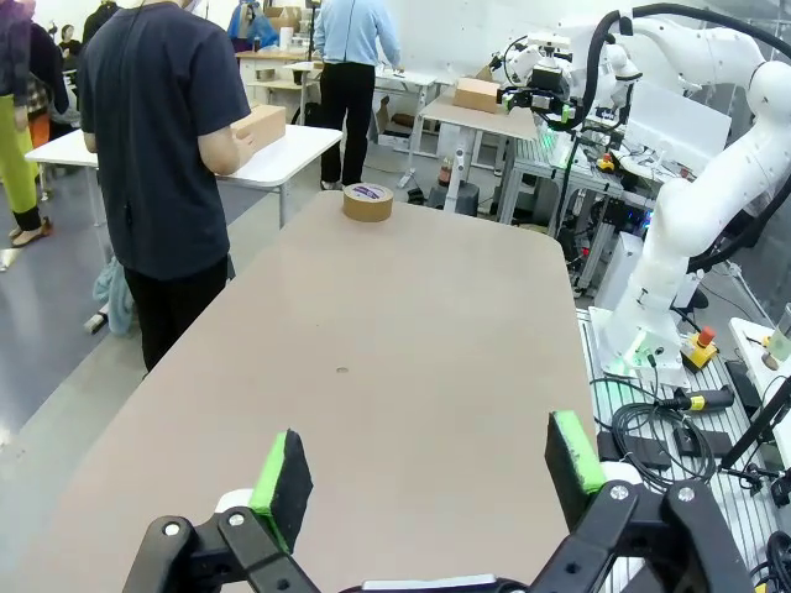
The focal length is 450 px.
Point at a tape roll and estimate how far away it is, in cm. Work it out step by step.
Location: (366, 200)
Edge pixels: (344, 202), (392, 202)
Size in the image = 392 - 344 = 48 px
Physical size: about 11.1 cm
Distance = focal length * physical size / size in the image = 450 * 11.1 / 48 = 104.1 cm
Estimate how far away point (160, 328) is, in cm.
117.7
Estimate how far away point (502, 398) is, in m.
0.624
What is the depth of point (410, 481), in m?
0.498
